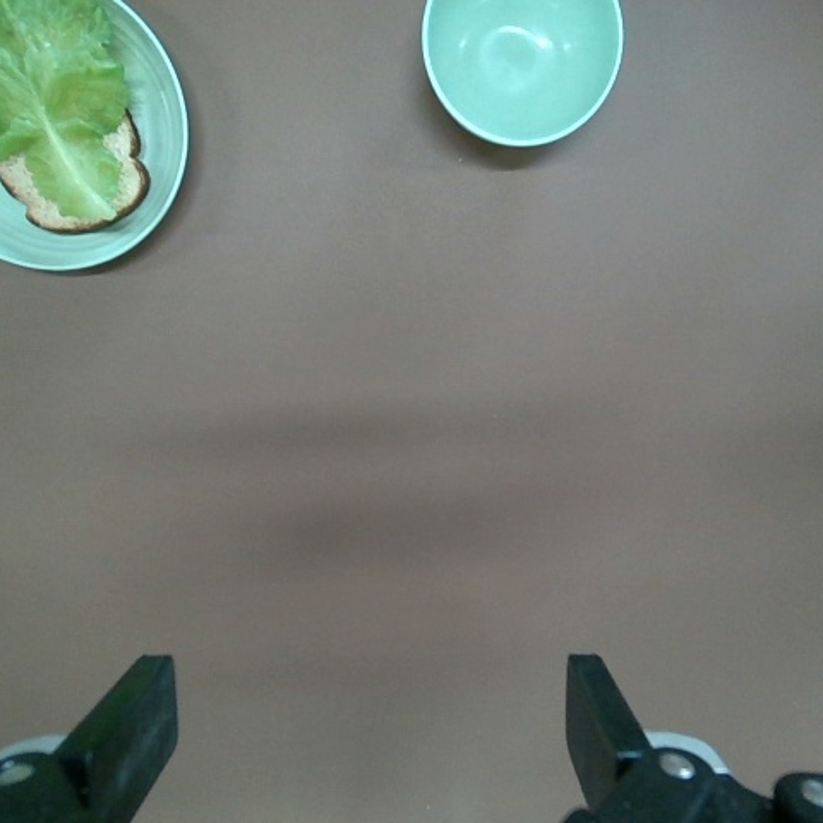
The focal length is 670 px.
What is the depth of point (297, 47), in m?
0.478
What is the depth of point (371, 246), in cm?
50.9
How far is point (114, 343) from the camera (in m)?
0.513
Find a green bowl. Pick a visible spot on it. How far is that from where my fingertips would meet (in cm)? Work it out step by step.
Where the fingertips would meet: at (373, 670), depth ≈ 16.4 cm
Green bowl: at (522, 69), depth ≈ 47.7 cm
Ahead = object depth - fingertip depth = 47.7 - 16.4 = 31.3 cm
Right of the fingertips ≈ 8.8 cm
Down from the fingertips ≈ -31.5 cm
Straight-line distance = √(ahead² + right² + down²) = √(31.3² + 8.8² + (-31.5)²) = 45.3 cm
